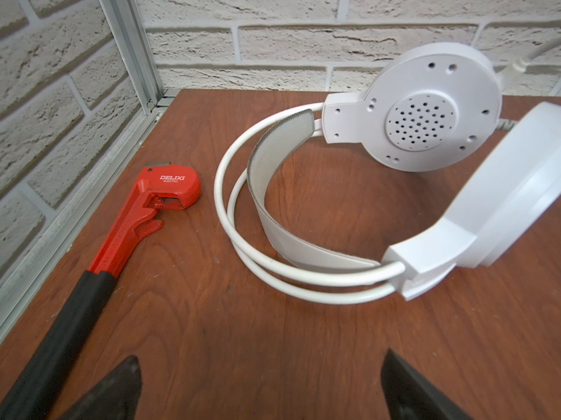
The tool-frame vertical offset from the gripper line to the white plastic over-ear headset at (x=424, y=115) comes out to 7.3 cm up.
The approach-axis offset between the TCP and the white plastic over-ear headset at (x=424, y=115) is 15.1 cm.
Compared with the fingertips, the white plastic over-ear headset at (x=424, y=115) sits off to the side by 13.4 cm right.
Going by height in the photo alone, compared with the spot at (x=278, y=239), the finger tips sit lower.
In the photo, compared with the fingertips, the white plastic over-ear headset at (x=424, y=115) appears higher.
